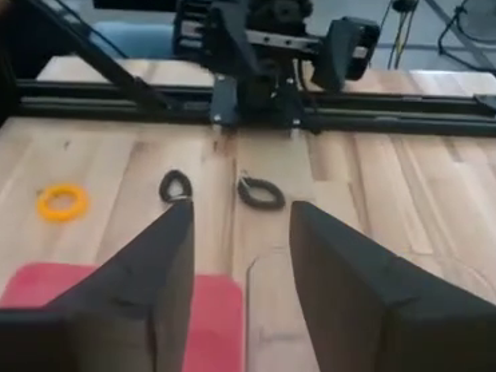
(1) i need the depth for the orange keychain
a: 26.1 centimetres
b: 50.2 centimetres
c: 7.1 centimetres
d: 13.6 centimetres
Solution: b
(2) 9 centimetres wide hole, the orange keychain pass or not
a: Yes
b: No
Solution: a
